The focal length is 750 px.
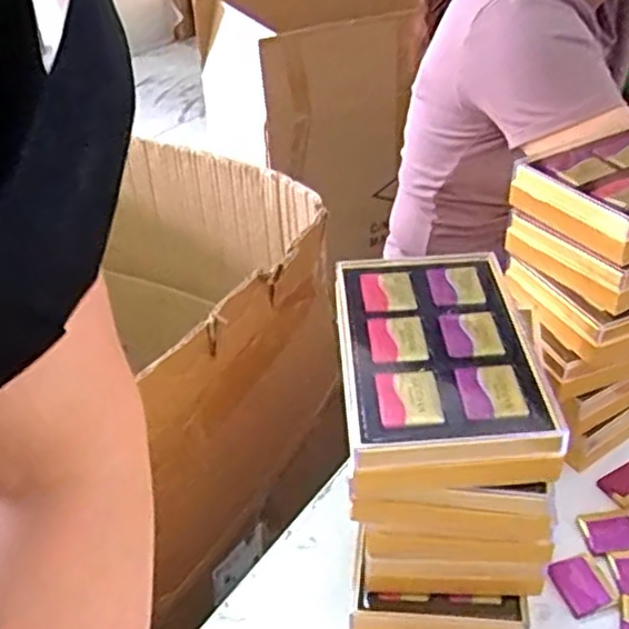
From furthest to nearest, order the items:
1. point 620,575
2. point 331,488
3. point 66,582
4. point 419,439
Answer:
point 331,488, point 620,575, point 419,439, point 66,582

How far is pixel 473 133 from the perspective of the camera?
2.598 ft

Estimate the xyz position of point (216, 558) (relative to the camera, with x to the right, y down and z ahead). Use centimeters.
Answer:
(-8.7, 21.7, 66.8)

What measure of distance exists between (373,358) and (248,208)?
1.594ft

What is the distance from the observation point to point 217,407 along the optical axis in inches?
25.04

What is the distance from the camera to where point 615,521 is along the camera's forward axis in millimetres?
516

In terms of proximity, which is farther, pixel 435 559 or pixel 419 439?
pixel 435 559

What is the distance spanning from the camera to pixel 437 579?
0.44 metres

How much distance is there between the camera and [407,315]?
44.5 centimetres

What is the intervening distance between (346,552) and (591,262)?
0.859ft

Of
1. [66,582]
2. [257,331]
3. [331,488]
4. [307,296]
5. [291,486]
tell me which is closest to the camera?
[66,582]

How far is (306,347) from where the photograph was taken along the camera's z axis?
730 millimetres

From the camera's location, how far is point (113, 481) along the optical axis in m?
0.31

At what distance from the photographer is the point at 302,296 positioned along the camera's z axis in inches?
28.65

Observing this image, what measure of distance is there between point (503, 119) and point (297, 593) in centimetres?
50.0

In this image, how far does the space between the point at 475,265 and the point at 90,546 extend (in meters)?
0.30

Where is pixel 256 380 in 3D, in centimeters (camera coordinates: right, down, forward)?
(-5.1, 5.8, 66.0)

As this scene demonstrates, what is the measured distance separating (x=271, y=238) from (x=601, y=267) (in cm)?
44.6

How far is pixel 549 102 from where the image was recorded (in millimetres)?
686

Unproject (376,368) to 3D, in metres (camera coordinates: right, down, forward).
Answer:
(0.034, 0.029, 0.405)

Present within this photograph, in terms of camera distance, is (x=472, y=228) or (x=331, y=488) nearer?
(x=331, y=488)

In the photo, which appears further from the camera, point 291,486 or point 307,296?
point 291,486

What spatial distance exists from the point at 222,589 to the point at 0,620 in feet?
1.28
